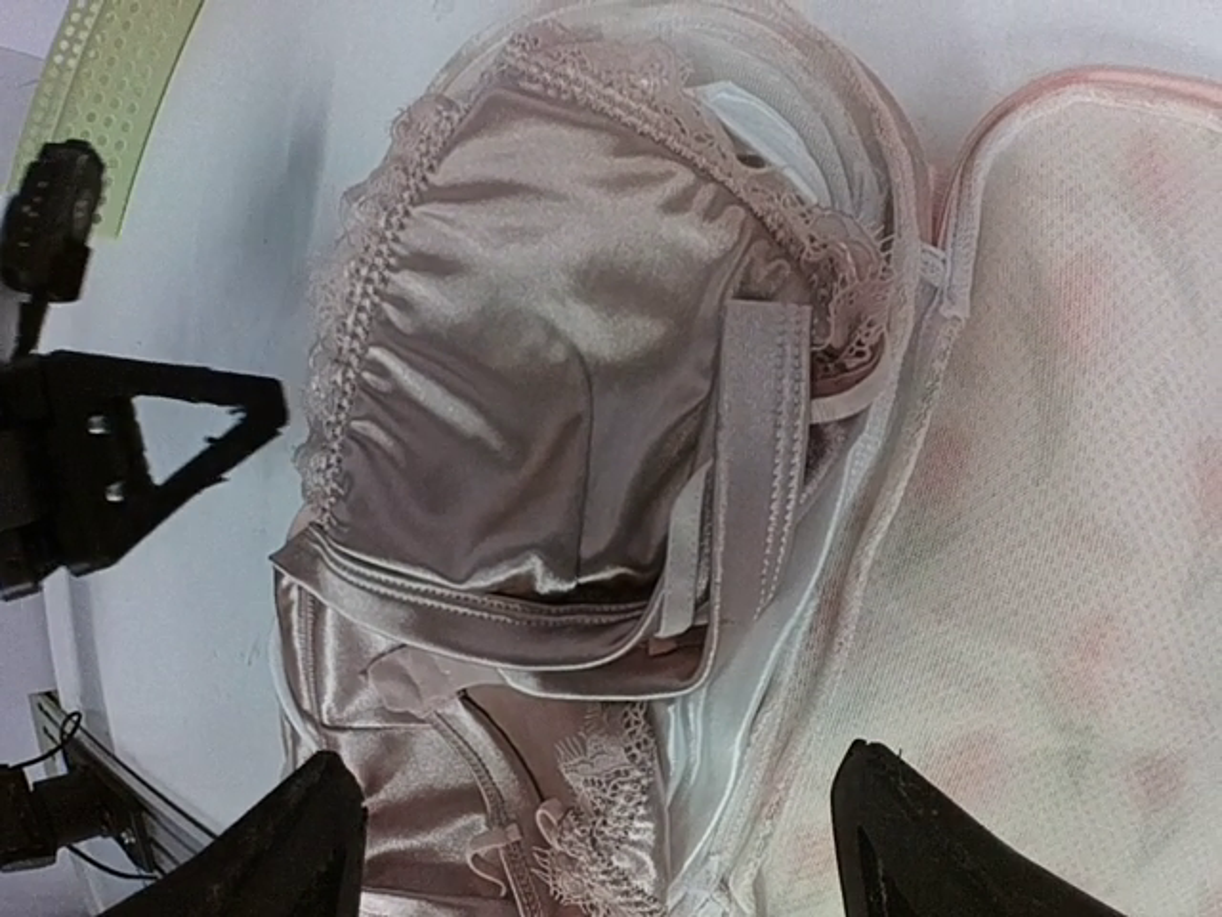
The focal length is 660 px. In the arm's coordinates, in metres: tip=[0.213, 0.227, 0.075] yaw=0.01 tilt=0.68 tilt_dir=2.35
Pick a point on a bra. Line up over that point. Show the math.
Bra: pixel (732, 428)
Spot straight below the gripper: (699, 705)
Gap right in the picture: about 0.010 m
Gap up in the picture: about 0.057 m
Picture right, in the arm's axes = (cos(yaw), sin(yaw)) = (cos(0.01), sin(0.01)) = (1.000, 0.010)
Picture up, in the arm's axes = (-sin(yaw), cos(yaw)) = (-0.010, 1.000)
Move = gap right * picture right + gap up * picture up = 0.010 * (1.000, 0.010) + 0.057 * (-0.010, 1.000) = (0.009, 0.057) m
Target = tip + move = (0.213, 0.227) + (0.009, 0.057) = (0.222, 0.284) m
Distance to move = sqrt(0.009^2 + 0.057^2) = 0.058 m
Already lined up (within 0.02 m)? 0.058 >= 0.02, so no
